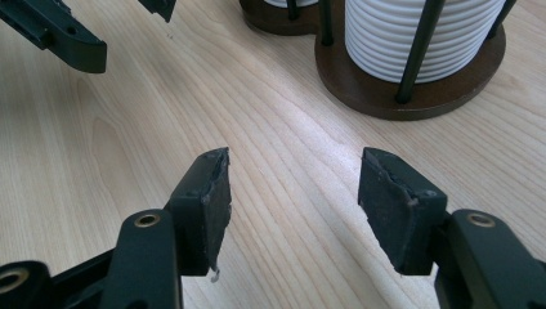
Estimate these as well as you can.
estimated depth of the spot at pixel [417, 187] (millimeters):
71
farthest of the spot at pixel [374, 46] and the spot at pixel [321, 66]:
spot at pixel [321, 66]
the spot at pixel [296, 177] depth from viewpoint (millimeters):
163
